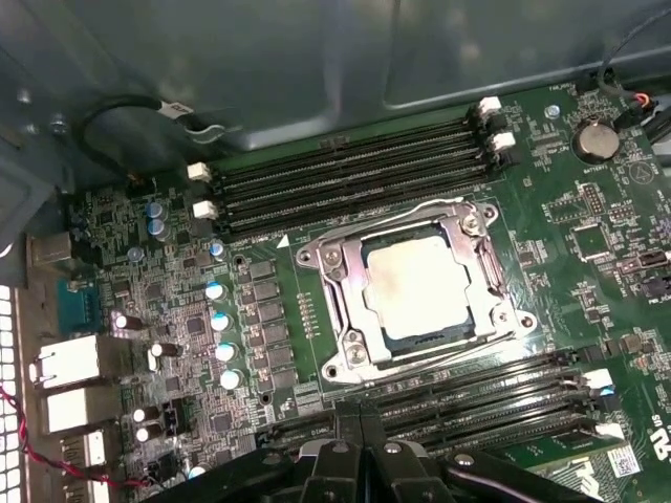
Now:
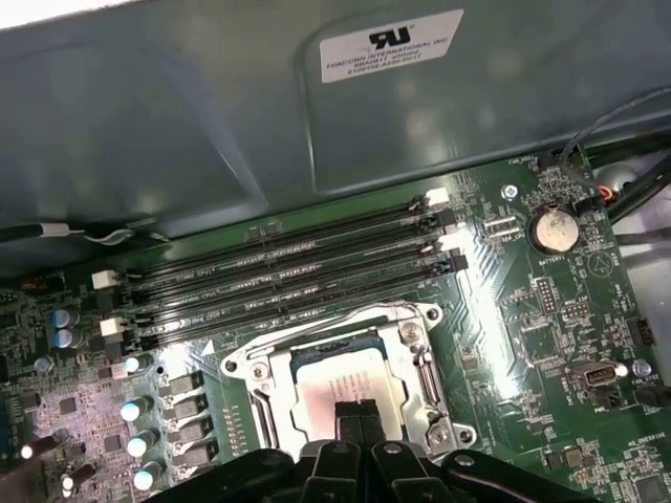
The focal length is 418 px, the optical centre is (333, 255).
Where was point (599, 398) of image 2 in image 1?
[652, 290]
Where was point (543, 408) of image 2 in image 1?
[599, 298]
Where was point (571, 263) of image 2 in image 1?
[614, 172]
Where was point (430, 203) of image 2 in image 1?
[484, 110]
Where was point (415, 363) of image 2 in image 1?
[476, 250]
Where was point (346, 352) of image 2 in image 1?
[412, 239]
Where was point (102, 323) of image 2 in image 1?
[195, 207]
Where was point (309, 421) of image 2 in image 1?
[380, 302]
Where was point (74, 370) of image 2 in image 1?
[162, 260]
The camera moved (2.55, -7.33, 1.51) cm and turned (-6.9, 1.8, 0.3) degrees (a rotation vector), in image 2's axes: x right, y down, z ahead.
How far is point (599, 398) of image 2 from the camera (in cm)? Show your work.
Same point in image 1: (652, 290)
Lens distortion: small
Without the rotation = (652, 290) rotated by (6.9, -1.8, -0.3) degrees = (631, 238)
Parallax in y = 238 - 398 = -160 px
Pixels from centre = 238 - 255 = -17 px
Depth = (focal length * move down - pixels from centre * move ahead) / parallax = (418 * (-7.33) - (-17) * 1.51) / (-160) = (-3063.94 - (-25.67)) / (-160) = -3038.27 / (-160) = 19.0 cm
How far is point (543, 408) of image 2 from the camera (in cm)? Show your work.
Same point in image 1: (599, 298)
Lens distortion: small
Without the rotation = (599, 298) rotated by (6.9, -1.8, -0.3) degrees = (580, 246)
Parallax in y = 246 - 408 = -162 px
Pixels from centre = 246 - 255 = -9 px
Depth = (focal length * move down - pixels from centre * move ahead) / parallax = (418 * (-7.33) - (-9) * 1.51) / (-162) = (-3063.94 - (-13.59)) / (-162) = -3050.35 / (-162) = 18.8 cm
